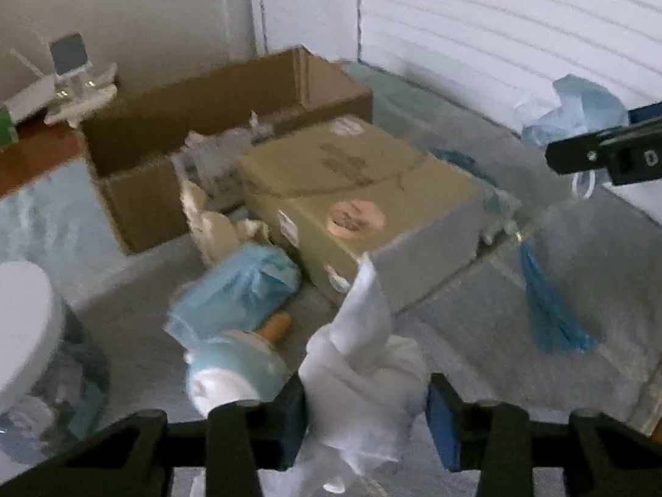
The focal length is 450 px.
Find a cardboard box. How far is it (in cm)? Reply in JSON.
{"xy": [339, 189], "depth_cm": 25.0}
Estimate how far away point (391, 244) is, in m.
0.22
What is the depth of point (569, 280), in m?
0.28
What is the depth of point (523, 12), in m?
0.35
